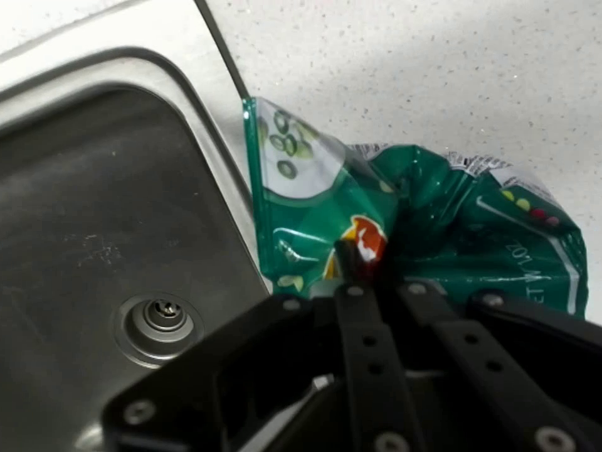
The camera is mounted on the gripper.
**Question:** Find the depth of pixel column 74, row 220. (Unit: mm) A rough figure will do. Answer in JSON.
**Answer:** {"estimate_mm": 489}

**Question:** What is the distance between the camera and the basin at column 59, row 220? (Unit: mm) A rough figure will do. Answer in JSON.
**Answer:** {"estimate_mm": 487}

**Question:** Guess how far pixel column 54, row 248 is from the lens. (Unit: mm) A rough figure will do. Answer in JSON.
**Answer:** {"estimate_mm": 502}

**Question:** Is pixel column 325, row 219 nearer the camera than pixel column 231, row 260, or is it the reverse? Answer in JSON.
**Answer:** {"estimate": "pixel column 325, row 219"}

